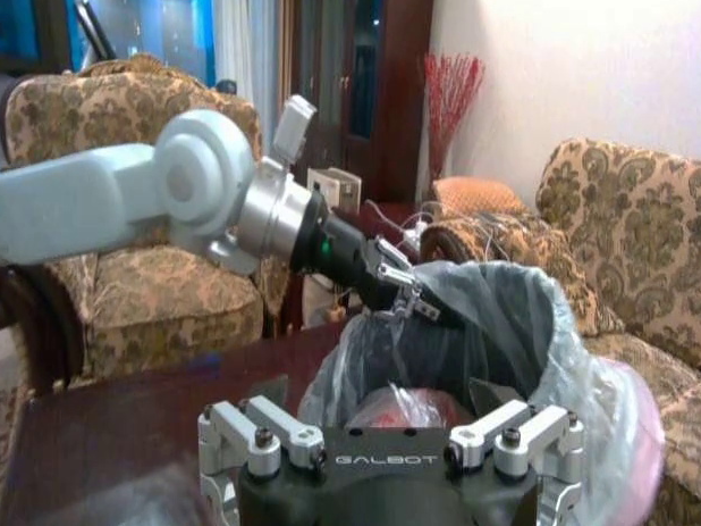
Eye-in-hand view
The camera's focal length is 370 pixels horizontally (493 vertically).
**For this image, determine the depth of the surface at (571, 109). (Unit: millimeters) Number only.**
1898

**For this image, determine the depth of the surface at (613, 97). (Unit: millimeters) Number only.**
1736

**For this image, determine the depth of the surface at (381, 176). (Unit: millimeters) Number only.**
2741

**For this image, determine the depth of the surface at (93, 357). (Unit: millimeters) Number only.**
1135

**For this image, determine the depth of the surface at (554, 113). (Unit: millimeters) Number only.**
1971

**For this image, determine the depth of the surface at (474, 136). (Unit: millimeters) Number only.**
2415

